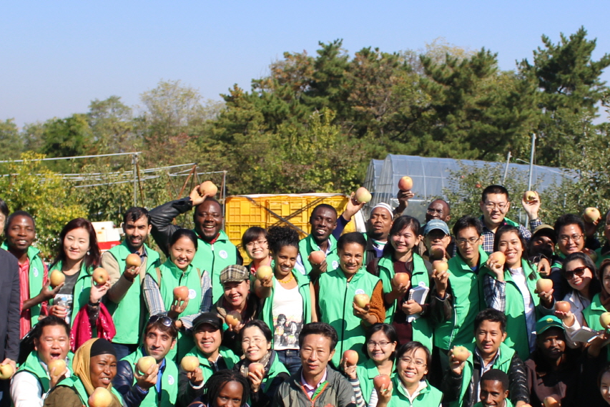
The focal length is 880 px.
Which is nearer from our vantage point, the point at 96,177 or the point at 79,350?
the point at 79,350

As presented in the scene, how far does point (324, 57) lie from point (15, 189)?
3552 cm

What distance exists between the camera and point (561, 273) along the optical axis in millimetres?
6811

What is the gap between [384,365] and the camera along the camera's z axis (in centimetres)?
615

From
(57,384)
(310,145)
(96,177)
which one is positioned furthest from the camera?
(310,145)

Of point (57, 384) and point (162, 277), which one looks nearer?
point (57, 384)

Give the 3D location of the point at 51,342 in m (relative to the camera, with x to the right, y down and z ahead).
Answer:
(-1.52, 0.84, 5.39)

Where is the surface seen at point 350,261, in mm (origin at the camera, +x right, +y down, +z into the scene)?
(345, 435, 6597)

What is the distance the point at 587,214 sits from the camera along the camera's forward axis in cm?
721

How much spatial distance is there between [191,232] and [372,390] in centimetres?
183

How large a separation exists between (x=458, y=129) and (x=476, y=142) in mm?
1010

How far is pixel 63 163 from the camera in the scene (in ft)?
132

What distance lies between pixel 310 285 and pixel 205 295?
2.61 feet

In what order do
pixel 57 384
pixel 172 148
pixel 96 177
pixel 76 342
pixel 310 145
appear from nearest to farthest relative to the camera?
1. pixel 57 384
2. pixel 76 342
3. pixel 96 177
4. pixel 310 145
5. pixel 172 148

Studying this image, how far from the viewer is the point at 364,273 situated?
6686mm

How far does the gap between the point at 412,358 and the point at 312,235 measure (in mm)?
1709

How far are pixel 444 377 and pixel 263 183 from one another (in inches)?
1183

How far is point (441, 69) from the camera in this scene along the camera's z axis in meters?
40.4

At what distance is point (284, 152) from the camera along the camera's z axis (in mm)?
36460

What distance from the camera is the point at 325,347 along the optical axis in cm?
584

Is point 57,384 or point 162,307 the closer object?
point 57,384

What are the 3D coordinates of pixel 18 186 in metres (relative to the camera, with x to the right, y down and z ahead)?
(-4.05, -0.22, 12.98)

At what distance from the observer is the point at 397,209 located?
8.24 m
